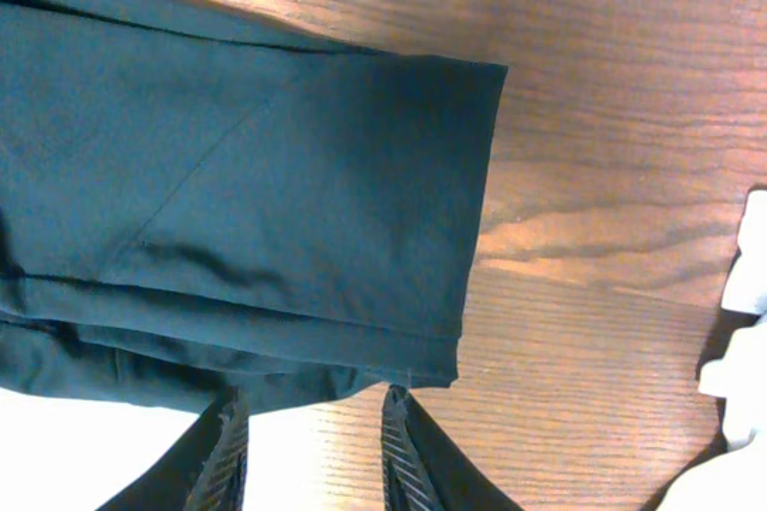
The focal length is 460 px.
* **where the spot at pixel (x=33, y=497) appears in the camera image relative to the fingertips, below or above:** Below
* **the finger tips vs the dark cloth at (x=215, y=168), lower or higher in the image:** Lower
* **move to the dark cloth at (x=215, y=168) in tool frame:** Left 4.7 centimeters, up 1.9 centimeters, forward 13.6 centimeters
